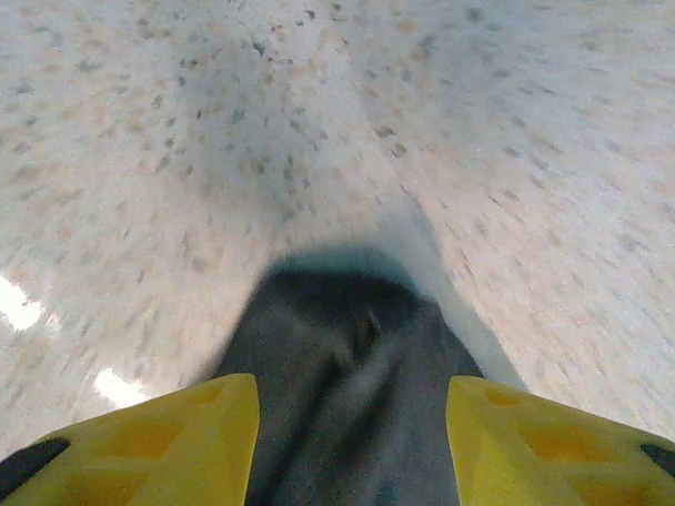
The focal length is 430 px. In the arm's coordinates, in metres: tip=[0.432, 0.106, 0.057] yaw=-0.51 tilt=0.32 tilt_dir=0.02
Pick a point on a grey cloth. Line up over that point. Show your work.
Grey cloth: pixel (352, 356)
Spot straight below the gripper: (317, 316)
Gap right in the picture ≈ 0.010 m
Gap up in the picture ≈ -0.014 m
Picture right, in the arm's axes = (cos(yaw), sin(yaw)) = (cos(-0.51), sin(-0.51)) = (0.873, -0.488)
Picture up, in the arm's axes = (-sin(yaw), cos(yaw)) = (0.488, 0.873)
Move = gap right · picture right + gap up · picture up = 0.010 · (0.873, -0.488) + (-0.014) · (0.488, 0.873) = (0.002, -0.017) m
New position = tip + move = (0.432, 0.106) + (0.002, -0.017) = (0.434, 0.089) m
Length of the move = √(0.002² + (-0.017)²) = 0.017 m
Already lined up (within 0.02 m)? 0.017 < 0.02, so yes
